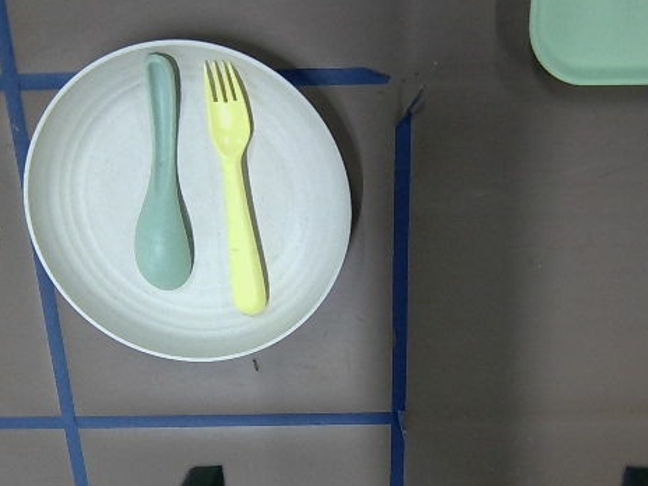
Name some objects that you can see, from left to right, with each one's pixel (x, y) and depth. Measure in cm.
- white plate: [87, 165]; 41.0 cm
- green spoon: [162, 240]; 42.0 cm
- yellow fork: [229, 126]; 39.6 cm

